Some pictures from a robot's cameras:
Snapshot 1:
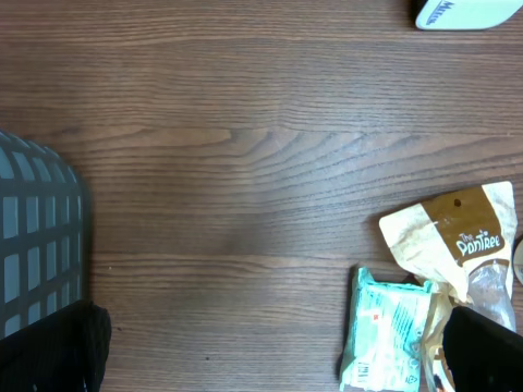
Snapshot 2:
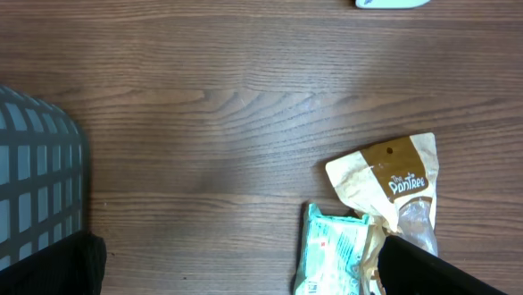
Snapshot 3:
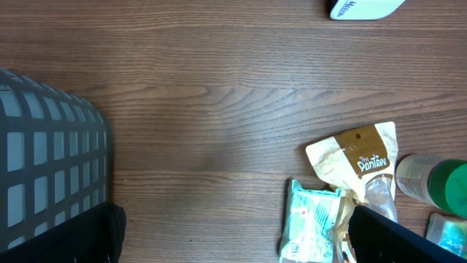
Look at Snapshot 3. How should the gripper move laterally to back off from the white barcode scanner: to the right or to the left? left
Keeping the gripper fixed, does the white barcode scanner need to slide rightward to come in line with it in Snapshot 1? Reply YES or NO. NO
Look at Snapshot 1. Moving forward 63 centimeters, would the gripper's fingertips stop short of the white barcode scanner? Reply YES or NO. NO
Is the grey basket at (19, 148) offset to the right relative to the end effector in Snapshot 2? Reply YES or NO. NO
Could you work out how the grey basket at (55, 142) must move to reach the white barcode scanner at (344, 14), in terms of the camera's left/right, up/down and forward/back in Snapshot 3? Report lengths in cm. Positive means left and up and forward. [-30.4, +17.3, +13.1]
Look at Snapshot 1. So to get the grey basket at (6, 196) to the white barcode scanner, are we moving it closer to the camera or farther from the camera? farther
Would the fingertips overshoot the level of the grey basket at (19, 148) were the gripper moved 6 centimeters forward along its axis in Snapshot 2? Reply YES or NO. NO
